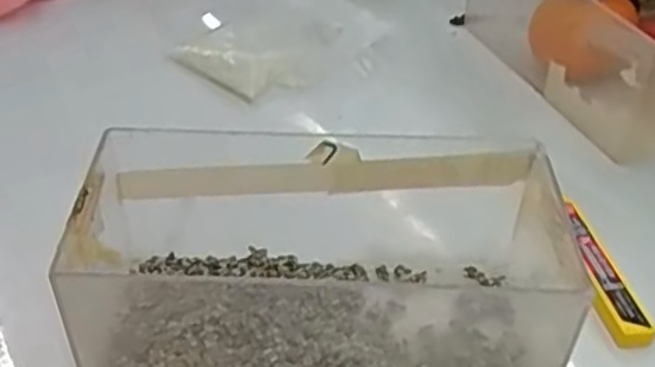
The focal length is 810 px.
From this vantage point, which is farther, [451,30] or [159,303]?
[451,30]

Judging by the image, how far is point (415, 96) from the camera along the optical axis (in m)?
0.515

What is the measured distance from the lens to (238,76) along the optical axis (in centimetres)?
49.3

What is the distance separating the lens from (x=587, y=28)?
17.98 inches

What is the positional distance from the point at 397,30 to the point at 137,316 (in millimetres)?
293

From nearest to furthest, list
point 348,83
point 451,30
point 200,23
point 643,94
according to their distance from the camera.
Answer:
1. point 643,94
2. point 348,83
3. point 451,30
4. point 200,23

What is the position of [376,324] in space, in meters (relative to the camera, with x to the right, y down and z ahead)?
(0.020, 0.059, 0.340)

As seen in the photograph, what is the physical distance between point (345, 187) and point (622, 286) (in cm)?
12.7

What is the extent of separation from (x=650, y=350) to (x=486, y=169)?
9.9cm

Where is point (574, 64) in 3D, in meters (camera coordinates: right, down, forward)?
(0.137, -0.066, 0.469)

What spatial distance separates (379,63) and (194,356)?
0.900 feet

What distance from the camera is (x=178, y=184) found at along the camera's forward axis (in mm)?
346

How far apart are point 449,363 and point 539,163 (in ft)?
0.289

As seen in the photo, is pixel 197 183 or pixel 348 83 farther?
pixel 348 83

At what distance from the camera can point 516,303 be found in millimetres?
348

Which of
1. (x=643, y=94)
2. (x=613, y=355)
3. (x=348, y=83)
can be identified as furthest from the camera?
(x=348, y=83)

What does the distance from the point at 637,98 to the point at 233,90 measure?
0.222m

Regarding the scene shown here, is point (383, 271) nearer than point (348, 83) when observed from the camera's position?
Yes

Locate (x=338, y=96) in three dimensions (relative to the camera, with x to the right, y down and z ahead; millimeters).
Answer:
(7, -53, 504)

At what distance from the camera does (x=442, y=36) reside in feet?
1.831

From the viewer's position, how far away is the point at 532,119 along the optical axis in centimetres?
52.7

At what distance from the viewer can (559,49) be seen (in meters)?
0.477

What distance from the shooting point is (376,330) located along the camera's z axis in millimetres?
339
